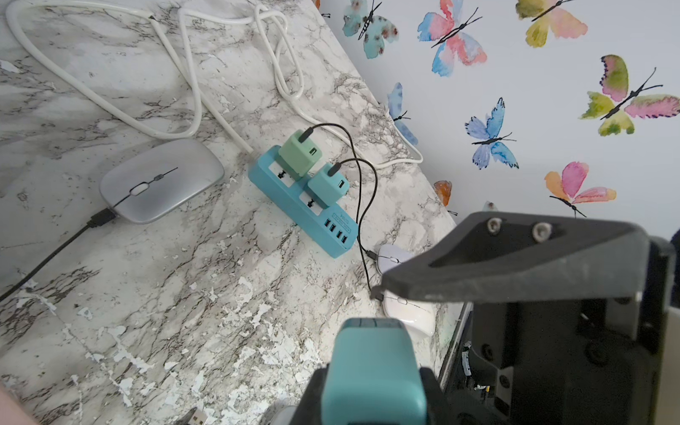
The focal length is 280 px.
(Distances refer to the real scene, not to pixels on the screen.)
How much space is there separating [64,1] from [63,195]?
203 mm

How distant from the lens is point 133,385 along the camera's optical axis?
0.239 m

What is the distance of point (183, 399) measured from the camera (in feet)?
0.828

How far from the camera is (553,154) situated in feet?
1.792

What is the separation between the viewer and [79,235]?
253 mm

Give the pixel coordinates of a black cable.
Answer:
[43, 263]

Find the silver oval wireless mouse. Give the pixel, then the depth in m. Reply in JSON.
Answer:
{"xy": [161, 180], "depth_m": 0.291}

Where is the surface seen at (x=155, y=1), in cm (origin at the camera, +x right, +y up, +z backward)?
(-23.4, 25.3, -39.2)

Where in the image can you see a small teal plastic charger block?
[371, 355]

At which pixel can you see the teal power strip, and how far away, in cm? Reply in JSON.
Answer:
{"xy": [307, 211], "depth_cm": 37.1}

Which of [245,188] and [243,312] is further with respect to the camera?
[245,188]

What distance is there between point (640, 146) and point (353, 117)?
52.4 centimetres

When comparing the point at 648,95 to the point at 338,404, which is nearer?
the point at 338,404

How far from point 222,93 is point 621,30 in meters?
0.626

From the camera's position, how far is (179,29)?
397mm

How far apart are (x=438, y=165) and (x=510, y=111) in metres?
0.192

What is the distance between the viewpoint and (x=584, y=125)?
501mm

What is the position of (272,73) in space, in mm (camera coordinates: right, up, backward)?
(-106, 208, -473)

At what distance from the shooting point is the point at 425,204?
60.9 centimetres

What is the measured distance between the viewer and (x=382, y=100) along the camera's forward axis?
2.350ft

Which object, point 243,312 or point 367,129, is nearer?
point 243,312
